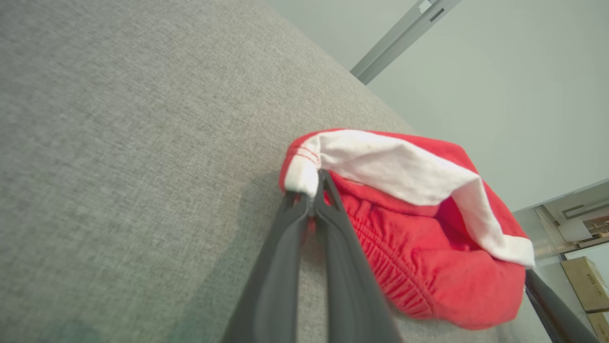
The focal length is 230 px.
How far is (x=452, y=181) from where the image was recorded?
5.96 inches

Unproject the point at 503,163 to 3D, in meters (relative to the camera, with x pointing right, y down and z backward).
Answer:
(0.710, -0.004, -0.811)

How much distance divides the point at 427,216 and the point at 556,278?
10.600 ft

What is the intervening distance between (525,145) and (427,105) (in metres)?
0.398

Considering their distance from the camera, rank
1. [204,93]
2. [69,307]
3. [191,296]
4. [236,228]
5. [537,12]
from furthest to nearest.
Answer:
[537,12], [204,93], [236,228], [191,296], [69,307]

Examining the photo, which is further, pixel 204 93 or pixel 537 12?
pixel 537 12

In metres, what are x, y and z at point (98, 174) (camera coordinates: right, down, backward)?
(-0.078, 0.004, -0.085)

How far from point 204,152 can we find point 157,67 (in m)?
0.054

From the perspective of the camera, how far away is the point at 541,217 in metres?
3.149

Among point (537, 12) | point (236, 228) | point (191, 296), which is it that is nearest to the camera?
point (191, 296)

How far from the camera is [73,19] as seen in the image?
0.341ft

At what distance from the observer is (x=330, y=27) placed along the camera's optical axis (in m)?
0.522

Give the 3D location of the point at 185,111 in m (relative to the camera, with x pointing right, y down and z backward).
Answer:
(-0.063, -0.028, -0.121)

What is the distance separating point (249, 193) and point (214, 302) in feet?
0.170

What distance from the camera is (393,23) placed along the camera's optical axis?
1.675 feet

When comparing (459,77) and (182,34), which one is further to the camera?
(459,77)

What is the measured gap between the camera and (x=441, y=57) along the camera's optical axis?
56.4cm

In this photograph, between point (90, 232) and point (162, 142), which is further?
point (162, 142)

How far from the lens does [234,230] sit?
4.28 inches

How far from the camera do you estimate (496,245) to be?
17.6 centimetres

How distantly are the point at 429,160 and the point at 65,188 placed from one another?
175 mm

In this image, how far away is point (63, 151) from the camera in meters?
0.081

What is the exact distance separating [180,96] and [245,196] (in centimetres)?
6.4
